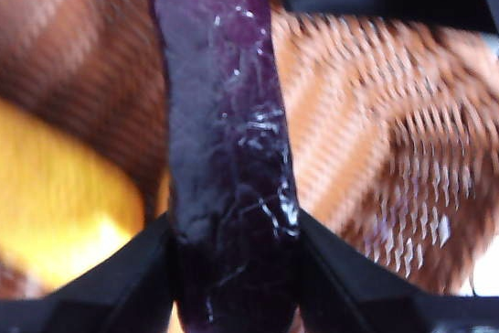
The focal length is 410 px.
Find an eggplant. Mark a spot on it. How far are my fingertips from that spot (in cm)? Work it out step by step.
Where the fingertips would meet: pixel (234, 218), depth ≈ 13.3 cm
Eggplant: pixel (223, 144), depth ≈ 9.9 cm
Forward = object depth − fingertip depth = 9.9 − 13.3 = -3.4 cm
Right of the fingertips ≈ -0.3 cm
Down from the fingertips ≈ -2.5 cm
Distance = √(forward² + right² + down²) = √((-3.4)² + (-0.3)² + (-2.5)²) = 4.2 cm
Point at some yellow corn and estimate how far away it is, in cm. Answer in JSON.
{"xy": [18, 179], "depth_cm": 17.2}
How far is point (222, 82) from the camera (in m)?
0.102
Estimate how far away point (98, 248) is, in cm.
18.4
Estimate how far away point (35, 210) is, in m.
0.174
